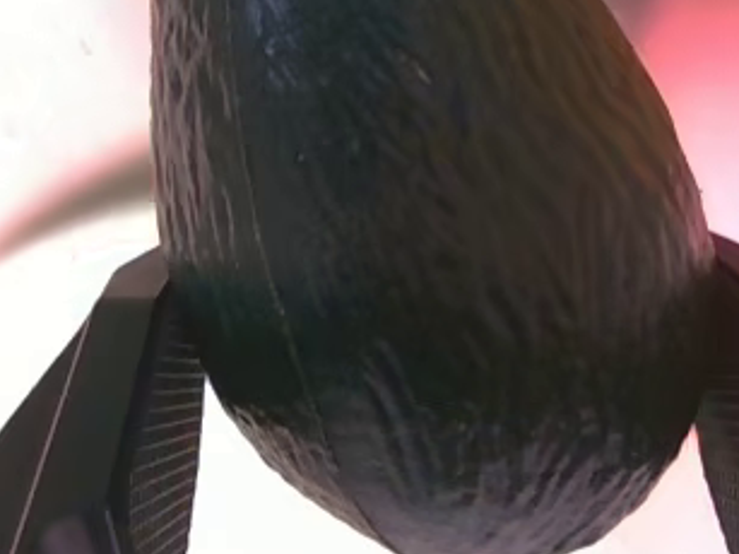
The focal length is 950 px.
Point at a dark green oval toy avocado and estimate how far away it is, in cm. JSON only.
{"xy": [436, 239], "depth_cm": 8.6}
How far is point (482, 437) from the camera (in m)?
0.092
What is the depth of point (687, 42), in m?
0.215
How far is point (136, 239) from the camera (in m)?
0.227
